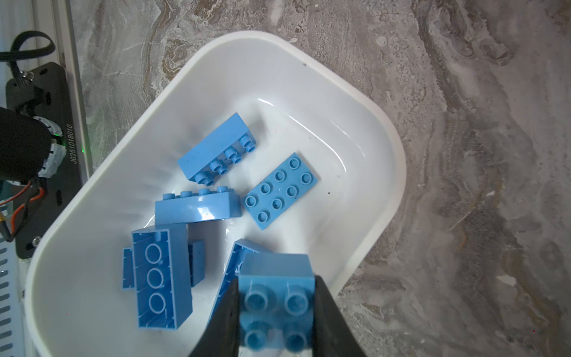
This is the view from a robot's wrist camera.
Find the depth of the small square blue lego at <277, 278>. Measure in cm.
8.1
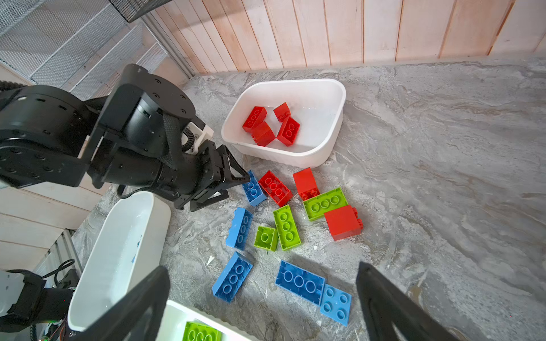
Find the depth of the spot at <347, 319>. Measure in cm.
22.2
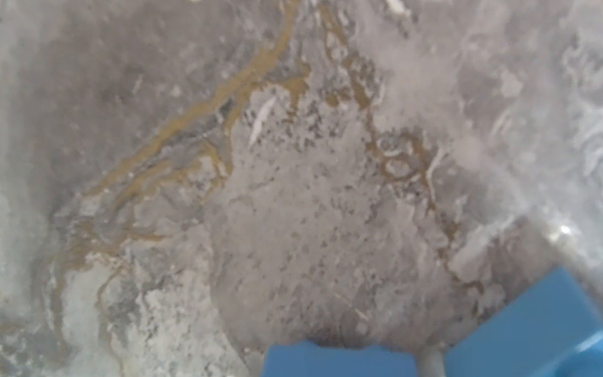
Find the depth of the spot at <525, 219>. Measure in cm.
7.6
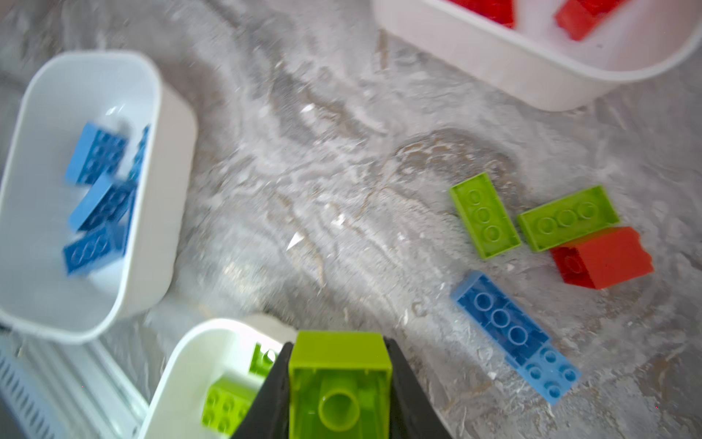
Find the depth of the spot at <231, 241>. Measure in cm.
26.1
